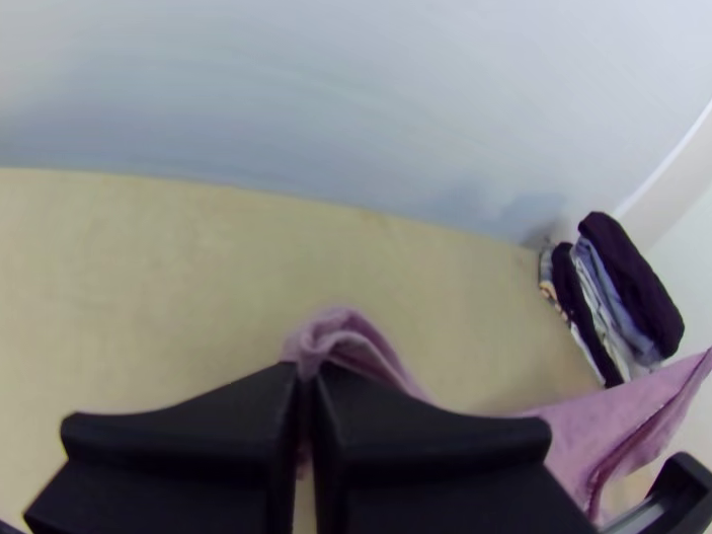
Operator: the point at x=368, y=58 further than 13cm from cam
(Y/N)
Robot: Y
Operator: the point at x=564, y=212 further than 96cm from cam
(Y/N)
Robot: N
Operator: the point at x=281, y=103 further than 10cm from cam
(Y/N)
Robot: Y
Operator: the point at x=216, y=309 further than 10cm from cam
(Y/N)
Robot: Y
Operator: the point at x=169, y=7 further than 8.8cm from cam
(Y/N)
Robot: Y
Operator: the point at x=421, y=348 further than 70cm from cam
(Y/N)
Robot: N
